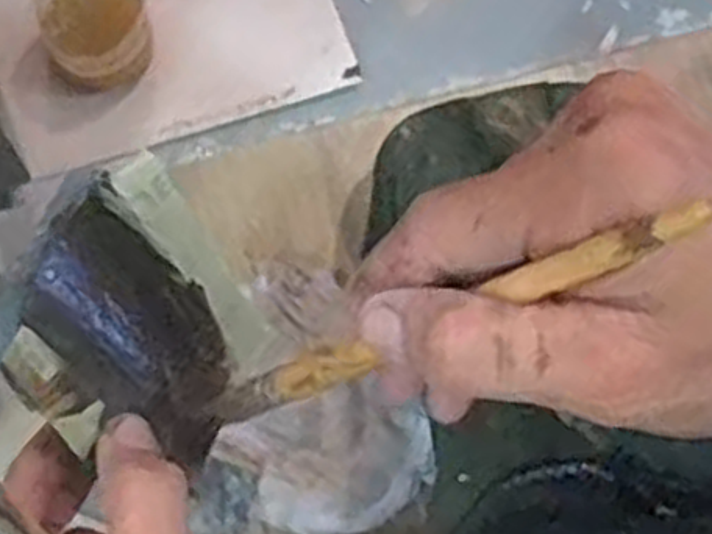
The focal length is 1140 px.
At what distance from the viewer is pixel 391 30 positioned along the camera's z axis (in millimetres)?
864

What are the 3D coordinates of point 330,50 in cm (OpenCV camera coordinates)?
(-2.0, -16.0, 84.2)

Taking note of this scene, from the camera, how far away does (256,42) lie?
84.4 cm

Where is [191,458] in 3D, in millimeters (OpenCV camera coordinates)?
(-53, 61, 358)

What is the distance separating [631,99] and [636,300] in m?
0.046

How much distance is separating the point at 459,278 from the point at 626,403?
4.5 centimetres

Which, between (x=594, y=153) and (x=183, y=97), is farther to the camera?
(x=183, y=97)

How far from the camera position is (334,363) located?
30.4cm

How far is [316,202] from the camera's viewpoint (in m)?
0.820

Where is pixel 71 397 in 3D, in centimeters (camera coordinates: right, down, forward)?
(-8.0, 3.7, 31.4)

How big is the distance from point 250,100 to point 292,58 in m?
0.045

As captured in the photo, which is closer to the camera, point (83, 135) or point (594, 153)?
point (594, 153)

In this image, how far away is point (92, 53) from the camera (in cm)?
77.1

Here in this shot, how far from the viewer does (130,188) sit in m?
0.345

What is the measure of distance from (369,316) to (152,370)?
0.391 ft

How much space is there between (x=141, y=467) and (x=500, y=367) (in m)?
0.107

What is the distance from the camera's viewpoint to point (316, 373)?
308 mm

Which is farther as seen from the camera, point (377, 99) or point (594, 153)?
point (377, 99)

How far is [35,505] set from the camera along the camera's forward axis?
318 millimetres

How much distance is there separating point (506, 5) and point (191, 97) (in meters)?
0.252

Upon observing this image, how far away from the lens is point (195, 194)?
818mm
